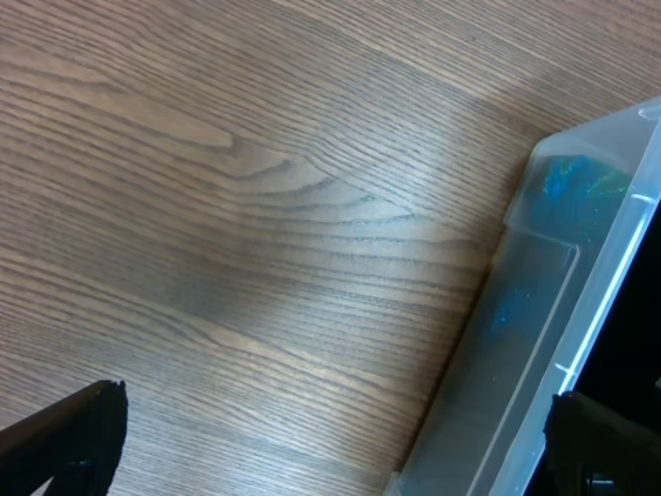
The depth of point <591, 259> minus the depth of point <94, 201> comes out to -91 mm.
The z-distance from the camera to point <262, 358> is 314 mm.
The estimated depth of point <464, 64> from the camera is 301 mm.
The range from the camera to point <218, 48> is 283 mm.
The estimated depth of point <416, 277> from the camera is 318 mm.
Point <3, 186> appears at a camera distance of 282 mm.
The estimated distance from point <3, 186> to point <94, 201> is 54 mm.
